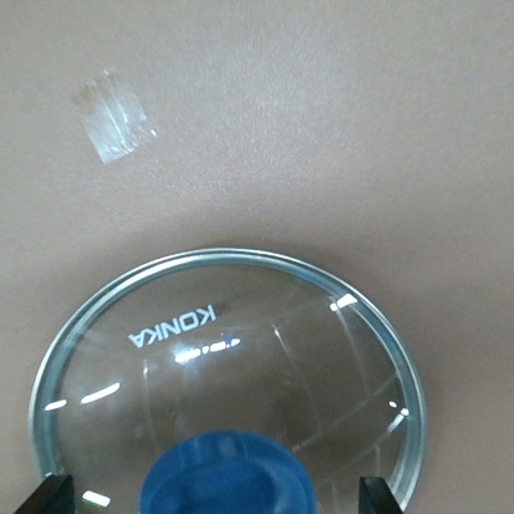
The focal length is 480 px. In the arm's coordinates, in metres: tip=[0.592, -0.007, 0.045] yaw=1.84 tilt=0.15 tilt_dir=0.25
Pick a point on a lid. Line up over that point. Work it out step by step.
Lid: at (220, 361)
Spot straight below the gripper: (221, 458)
Error right in the picture ≈ -0.001 m
Error up in the picture ≈ 0.025 m
Picture right, in the arm's axes = (cos(yaw), sin(yaw)) = (cos(1.84), sin(1.84)) = (-0.266, 0.964)
Picture up, in the arm's axes = (-sin(yaw), cos(yaw)) = (-0.964, -0.266)
Move = error right × picture right + error up × picture up = -0.001 × (-0.266, 0.964) + 0.025 × (-0.964, -0.266) = (-0.024, -0.008) m
New position = tip + move = (0.592, -0.007) + (-0.024, -0.008) = (0.568, -0.015) m
Distance to move = √((-0.024)² + (-0.008)²) = 0.025 m
Lined up before the move (within 0.02 m)? 0.025 ≥ 0.02, so no
